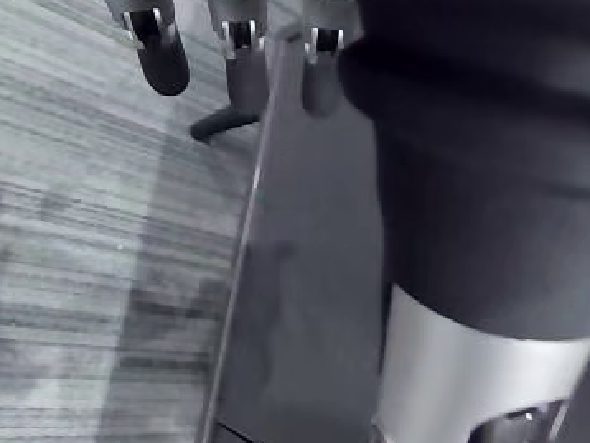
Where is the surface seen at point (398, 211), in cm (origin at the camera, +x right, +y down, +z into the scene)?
(1.6, -0.2, 7.4)

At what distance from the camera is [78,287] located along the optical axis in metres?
0.602

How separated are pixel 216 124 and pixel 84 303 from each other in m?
0.264

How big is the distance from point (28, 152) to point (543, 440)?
1.935 feet

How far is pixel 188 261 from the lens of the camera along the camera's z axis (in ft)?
2.234

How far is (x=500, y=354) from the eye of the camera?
7.5 cm

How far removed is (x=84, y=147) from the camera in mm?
595

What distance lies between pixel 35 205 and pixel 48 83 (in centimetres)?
13.5

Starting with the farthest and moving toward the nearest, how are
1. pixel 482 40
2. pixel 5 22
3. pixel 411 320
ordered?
pixel 5 22 → pixel 411 320 → pixel 482 40

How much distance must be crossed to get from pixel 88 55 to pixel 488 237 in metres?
0.618

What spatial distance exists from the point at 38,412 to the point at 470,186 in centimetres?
63.9

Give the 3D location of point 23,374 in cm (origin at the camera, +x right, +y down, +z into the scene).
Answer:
(-28.5, 16.0, 57.8)

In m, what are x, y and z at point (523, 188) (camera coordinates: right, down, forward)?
(0.028, -0.004, 0.060)

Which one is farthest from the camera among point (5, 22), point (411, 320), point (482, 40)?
point (5, 22)

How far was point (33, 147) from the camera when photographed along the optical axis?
1.858 feet

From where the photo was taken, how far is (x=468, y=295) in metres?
0.072

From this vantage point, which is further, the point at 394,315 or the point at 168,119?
the point at 168,119

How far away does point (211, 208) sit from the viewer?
695 mm

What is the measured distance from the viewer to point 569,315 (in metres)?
0.071

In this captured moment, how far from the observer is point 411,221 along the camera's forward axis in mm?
73

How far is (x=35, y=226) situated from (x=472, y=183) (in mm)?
592

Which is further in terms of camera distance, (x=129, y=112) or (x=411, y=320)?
(x=129, y=112)

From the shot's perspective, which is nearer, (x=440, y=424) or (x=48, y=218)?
(x=440, y=424)
